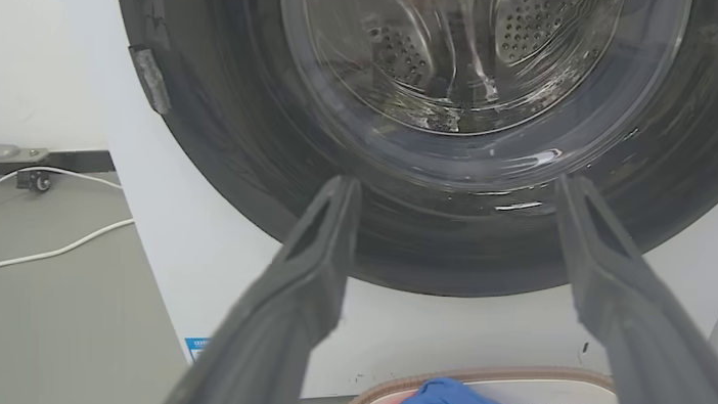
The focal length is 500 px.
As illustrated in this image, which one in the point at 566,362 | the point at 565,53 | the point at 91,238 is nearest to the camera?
the point at 565,53

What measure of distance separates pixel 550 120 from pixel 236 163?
0.889 feet

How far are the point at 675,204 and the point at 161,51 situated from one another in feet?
1.336

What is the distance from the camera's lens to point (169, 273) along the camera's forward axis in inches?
20.71

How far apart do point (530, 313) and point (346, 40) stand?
13.63 inches

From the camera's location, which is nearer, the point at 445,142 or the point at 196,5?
the point at 196,5

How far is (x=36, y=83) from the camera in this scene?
1.084m

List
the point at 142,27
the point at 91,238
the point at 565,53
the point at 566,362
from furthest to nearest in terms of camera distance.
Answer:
the point at 91,238 → the point at 566,362 → the point at 565,53 → the point at 142,27

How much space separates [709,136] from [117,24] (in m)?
0.452

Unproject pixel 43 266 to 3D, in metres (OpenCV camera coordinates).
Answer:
(-0.520, 0.105, 0.958)

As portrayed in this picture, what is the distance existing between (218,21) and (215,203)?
16.6 cm

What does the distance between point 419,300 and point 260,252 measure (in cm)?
16.5

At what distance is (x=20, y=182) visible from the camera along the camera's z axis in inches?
45.50

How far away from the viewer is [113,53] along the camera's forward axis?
396 mm

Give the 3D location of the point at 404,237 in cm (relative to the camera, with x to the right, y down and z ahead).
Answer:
(3.9, 3.1, 44.0)

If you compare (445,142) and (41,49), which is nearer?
(445,142)

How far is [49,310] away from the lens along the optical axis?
2.854 feet

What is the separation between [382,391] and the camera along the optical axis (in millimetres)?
492

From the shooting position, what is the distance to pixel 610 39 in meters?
0.389

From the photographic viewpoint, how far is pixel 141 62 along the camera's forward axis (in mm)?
360

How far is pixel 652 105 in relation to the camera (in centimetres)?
36.7

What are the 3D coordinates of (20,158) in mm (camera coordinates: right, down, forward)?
(-677, -93, 1150)

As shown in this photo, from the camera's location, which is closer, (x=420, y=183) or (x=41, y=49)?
(x=420, y=183)
